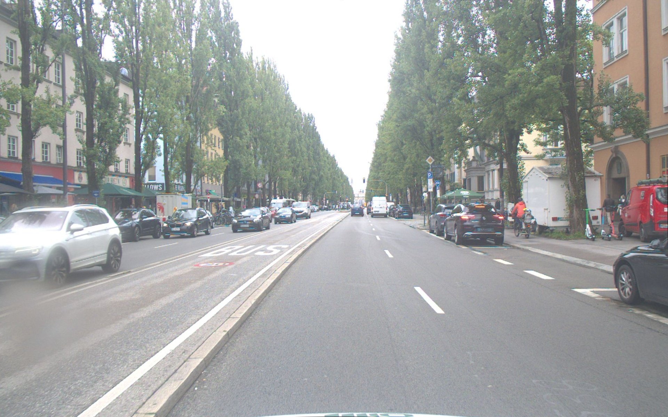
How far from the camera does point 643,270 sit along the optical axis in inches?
340

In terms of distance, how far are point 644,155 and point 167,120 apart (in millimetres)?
31748

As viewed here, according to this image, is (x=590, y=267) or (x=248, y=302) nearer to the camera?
(x=248, y=302)

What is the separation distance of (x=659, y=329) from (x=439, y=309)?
9.49 ft

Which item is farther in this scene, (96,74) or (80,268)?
(96,74)

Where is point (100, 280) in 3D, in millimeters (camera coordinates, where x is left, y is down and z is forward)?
(4901, 1476, 11536)

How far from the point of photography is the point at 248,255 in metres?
16.2

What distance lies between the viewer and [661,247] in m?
8.22

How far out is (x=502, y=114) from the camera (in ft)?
89.5

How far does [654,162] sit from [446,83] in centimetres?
1183

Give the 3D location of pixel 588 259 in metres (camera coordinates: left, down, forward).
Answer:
(-6.78, 1.41, 15.30)

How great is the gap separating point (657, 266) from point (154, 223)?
2671cm

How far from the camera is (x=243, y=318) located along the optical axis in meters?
7.30

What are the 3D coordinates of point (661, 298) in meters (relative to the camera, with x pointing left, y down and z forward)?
(-4.75, 1.32, 8.30)

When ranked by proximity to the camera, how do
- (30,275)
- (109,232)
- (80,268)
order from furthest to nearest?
(109,232), (80,268), (30,275)

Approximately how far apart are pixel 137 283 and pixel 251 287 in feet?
7.98

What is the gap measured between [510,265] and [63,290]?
10.4 metres

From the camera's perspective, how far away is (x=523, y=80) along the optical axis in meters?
22.2

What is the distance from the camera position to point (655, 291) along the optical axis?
331 inches

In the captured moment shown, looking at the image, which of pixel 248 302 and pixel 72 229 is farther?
pixel 72 229

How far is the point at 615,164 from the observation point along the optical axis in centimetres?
3395

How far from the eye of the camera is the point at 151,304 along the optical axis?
8.32 m

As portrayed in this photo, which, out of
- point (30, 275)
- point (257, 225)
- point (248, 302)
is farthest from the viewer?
point (257, 225)
